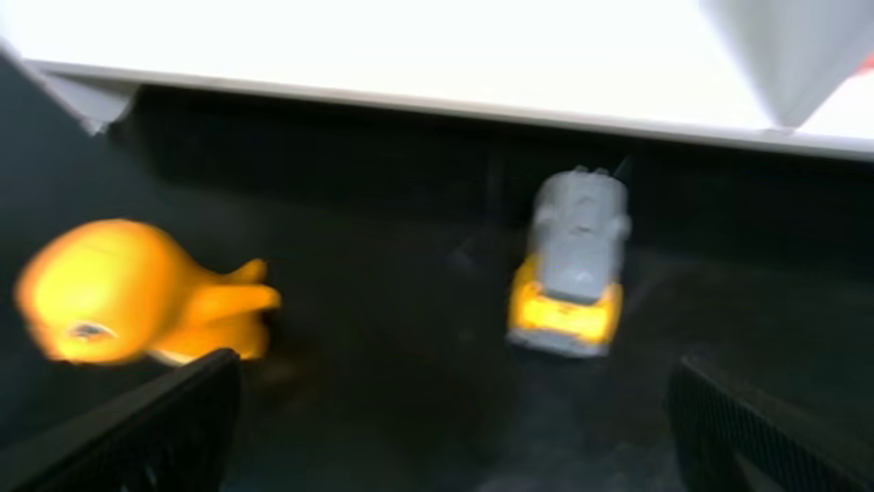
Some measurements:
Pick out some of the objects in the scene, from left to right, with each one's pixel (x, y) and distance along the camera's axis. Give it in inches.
1. orange toy whale: [112, 291]; 7.8 in
2. yellow gray toy car: [567, 293]; 9.8 in
3. white shelf: [664, 67]; 10.8 in

